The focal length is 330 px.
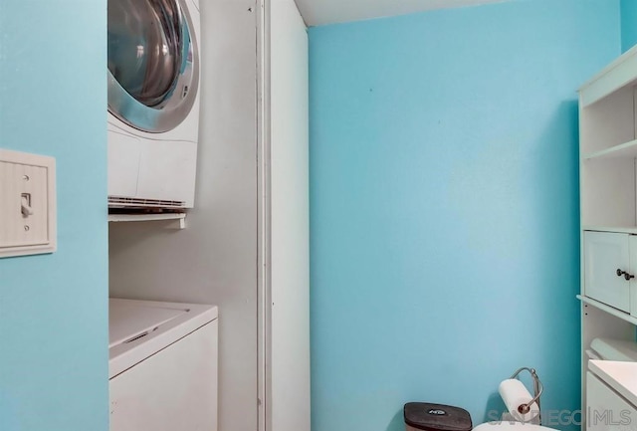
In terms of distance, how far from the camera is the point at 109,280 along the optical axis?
1.21 metres

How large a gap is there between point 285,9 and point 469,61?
2.84ft

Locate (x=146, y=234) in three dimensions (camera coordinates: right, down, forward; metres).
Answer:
(-0.62, 0.07, 1.18)

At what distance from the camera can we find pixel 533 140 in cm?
147

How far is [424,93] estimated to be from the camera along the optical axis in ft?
5.13

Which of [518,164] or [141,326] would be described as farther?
[518,164]

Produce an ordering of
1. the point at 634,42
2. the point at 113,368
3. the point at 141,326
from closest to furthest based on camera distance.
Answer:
1. the point at 113,368
2. the point at 141,326
3. the point at 634,42

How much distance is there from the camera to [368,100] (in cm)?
162

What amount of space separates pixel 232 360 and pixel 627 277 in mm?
1352

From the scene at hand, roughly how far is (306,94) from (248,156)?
660mm

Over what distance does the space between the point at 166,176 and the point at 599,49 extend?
1.83m

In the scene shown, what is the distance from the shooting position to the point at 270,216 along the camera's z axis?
3.62 feet

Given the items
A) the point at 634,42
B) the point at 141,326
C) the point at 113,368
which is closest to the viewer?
the point at 113,368

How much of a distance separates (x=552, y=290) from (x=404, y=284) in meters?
0.64

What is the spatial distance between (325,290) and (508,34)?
1.46 m

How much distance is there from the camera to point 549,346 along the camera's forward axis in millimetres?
1450

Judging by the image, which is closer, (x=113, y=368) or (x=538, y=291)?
(x=113, y=368)

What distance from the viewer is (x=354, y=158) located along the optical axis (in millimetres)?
1638

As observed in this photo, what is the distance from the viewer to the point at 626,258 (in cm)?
111

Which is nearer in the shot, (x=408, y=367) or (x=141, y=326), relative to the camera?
(x=141, y=326)

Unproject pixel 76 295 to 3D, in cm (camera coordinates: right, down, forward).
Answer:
(-37, 12, 50)

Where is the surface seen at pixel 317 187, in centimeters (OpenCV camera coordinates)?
(-1, -14, 168)

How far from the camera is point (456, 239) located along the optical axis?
5.06 ft
